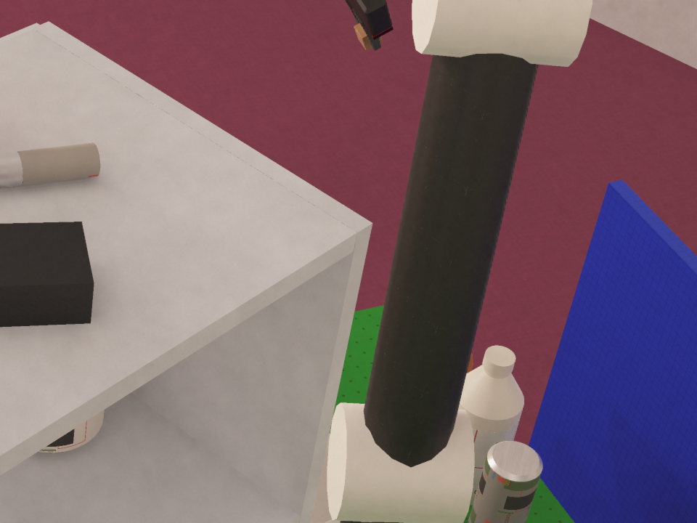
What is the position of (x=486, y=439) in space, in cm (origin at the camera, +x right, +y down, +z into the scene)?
(13.4, 17.4, 170.7)

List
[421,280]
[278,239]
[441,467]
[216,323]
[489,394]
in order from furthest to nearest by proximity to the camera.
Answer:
[489,394], [441,467], [421,280], [278,239], [216,323]

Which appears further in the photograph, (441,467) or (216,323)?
(441,467)

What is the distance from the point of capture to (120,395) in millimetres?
835

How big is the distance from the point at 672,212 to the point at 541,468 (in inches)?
80.84

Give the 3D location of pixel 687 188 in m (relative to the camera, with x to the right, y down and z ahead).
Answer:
(0.714, -0.154, 3.682)

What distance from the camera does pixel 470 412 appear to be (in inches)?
66.67

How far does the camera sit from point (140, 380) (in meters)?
0.843

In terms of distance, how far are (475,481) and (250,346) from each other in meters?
0.739

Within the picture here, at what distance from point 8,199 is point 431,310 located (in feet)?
1.818

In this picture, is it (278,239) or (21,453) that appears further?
(278,239)

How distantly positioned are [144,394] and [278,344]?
14.7cm

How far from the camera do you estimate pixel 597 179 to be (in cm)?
365.5

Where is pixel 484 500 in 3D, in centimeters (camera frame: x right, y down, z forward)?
(12.8, 22.5, 164.5)

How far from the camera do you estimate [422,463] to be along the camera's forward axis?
59.25 inches

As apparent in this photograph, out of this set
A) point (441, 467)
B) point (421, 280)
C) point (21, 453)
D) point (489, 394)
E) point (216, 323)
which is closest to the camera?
point (21, 453)

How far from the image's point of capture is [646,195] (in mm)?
3636

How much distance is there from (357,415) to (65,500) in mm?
490

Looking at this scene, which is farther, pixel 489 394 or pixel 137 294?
pixel 489 394

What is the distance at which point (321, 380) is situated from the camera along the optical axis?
101.8 centimetres

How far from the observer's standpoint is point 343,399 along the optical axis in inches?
73.13

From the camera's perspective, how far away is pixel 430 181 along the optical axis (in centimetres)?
135.7

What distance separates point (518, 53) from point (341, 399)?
0.660 m
